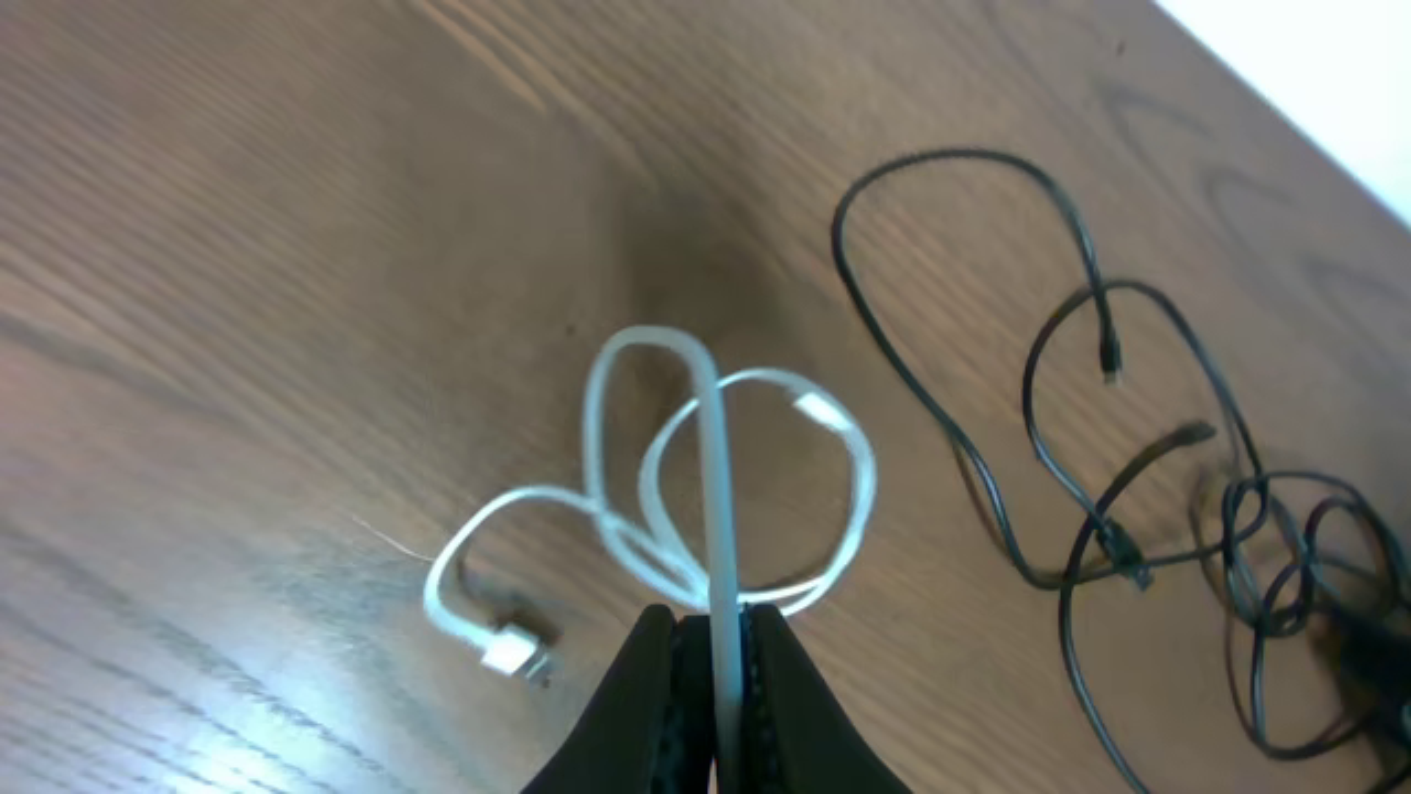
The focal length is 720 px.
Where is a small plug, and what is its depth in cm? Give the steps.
Position in the image: (1118, 548)
Edges: (1103, 522), (1146, 587)
Span in the image = √((1146 − 1103)² + (587 − 522)²) = 78 px
Physical span ≈ 4.4 cm
Depth = focal length × physical span / span in the image = 720 × 4.4 / 78 = 40.6 cm
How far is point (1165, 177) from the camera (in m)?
0.46
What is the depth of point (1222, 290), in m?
0.46
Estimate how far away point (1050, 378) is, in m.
0.39
